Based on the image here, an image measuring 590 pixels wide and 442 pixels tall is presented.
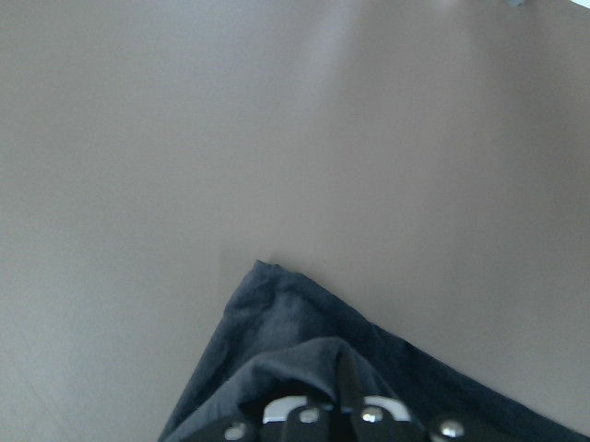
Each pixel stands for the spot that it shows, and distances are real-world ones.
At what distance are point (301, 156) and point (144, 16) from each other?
0.18 meters

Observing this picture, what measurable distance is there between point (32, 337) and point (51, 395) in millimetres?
37

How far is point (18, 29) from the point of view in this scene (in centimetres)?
34.0

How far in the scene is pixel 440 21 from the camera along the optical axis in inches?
15.41

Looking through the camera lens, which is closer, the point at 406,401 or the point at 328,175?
the point at 406,401

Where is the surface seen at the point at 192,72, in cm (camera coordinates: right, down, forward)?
(-8.4, -12.3, 34.9)

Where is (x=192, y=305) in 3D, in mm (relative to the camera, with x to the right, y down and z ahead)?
(-68, 54, 285)

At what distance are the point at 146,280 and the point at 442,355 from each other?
0.21 m

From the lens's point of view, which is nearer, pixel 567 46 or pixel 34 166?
pixel 34 166

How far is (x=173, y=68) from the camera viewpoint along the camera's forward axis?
34.7 cm

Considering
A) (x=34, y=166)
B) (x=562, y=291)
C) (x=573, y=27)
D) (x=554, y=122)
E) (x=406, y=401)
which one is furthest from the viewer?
(x=573, y=27)

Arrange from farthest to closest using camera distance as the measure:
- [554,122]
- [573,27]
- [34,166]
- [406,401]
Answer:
[573,27] → [554,122] → [34,166] → [406,401]

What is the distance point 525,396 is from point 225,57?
341 millimetres

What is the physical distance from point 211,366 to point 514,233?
0.25 m

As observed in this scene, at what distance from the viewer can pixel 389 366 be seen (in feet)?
0.91

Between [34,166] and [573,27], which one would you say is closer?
[34,166]

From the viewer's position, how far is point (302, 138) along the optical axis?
34.2 cm

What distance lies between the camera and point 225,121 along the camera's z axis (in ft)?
1.11

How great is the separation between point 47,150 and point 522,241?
36.4 cm

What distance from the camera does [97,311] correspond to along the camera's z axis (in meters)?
0.28

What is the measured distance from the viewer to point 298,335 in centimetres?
26.8

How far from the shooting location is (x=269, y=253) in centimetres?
30.4

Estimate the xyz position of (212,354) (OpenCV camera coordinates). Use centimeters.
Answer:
(-5.1, 8.1, 26.2)
